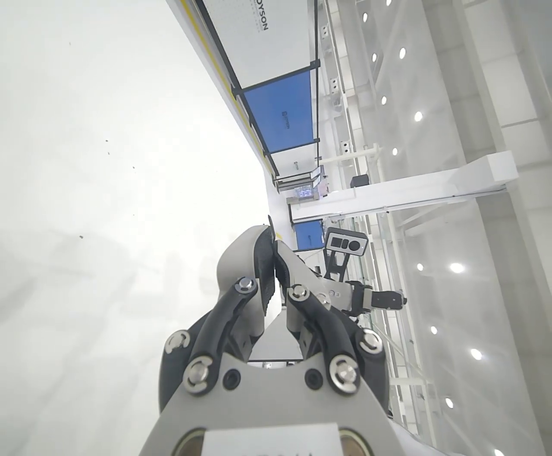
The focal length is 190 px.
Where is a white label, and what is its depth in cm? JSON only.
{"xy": [307, 439], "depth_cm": 4.6}
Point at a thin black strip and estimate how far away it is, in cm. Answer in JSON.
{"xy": [317, 140], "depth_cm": 253.4}
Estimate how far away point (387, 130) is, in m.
4.237
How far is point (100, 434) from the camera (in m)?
0.138
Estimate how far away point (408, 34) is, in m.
3.756
